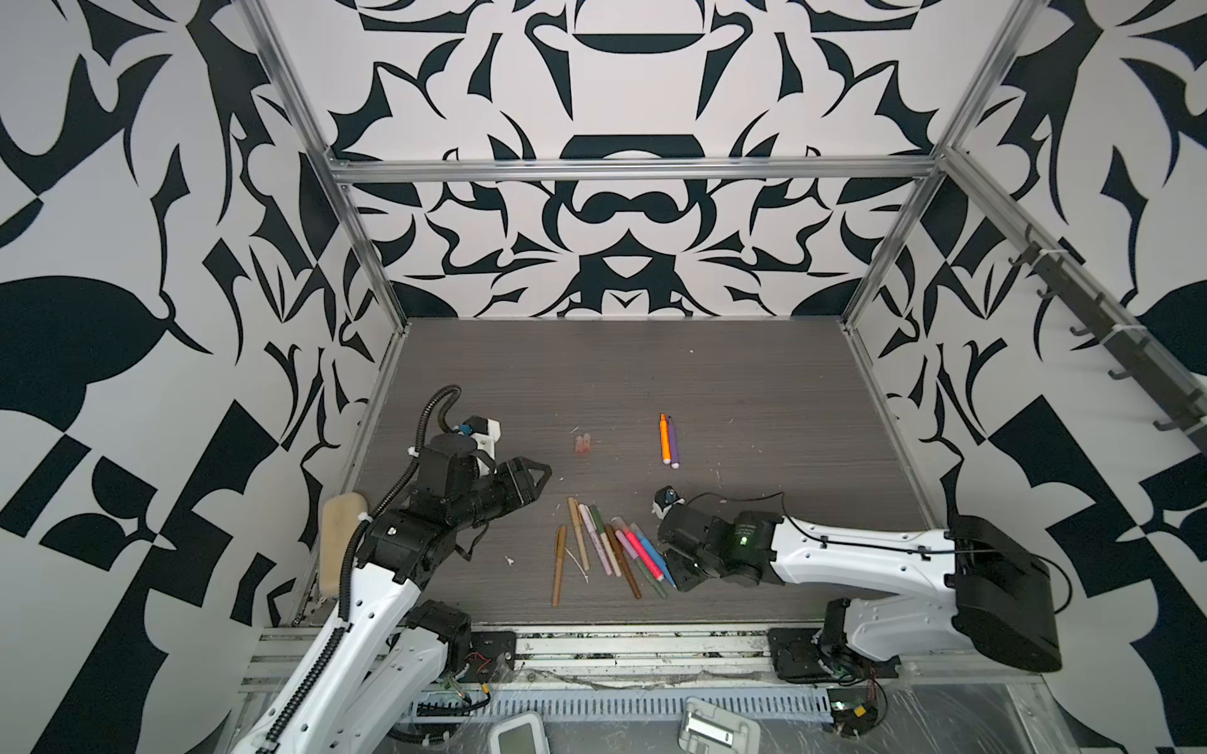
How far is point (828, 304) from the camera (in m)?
1.25
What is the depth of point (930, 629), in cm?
51.9
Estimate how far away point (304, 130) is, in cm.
87.1
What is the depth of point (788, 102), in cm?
87.1
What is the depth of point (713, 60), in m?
0.81
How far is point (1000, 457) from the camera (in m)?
0.80
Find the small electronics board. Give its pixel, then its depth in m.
(851, 707), 0.717 m
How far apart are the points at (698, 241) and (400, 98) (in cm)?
66.7
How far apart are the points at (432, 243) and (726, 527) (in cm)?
88.4
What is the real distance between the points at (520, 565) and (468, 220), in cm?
72.2
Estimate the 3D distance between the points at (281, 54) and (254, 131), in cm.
14.3
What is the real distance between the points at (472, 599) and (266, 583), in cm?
33.6
